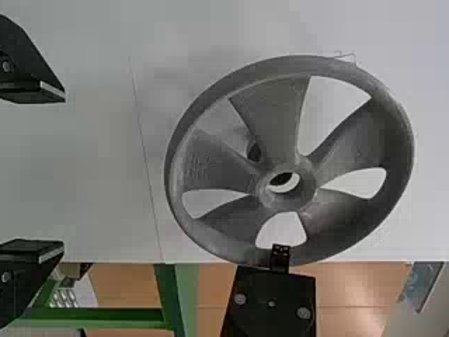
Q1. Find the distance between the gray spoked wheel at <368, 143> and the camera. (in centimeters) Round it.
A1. approximately 35 cm

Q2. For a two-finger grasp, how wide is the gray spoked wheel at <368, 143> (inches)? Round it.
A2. approximately 11 in

